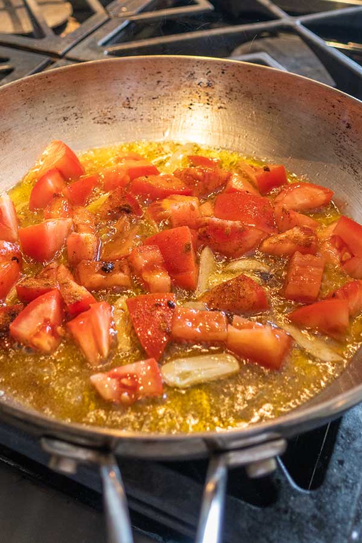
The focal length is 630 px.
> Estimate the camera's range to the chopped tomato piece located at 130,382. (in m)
The chopped tomato piece located at 130,382 has a depth from the camera of 0.30 m.
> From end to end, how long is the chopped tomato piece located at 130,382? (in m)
The longest side of the chopped tomato piece located at 130,382 is approximately 0.03 m.
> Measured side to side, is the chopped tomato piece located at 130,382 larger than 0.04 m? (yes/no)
No
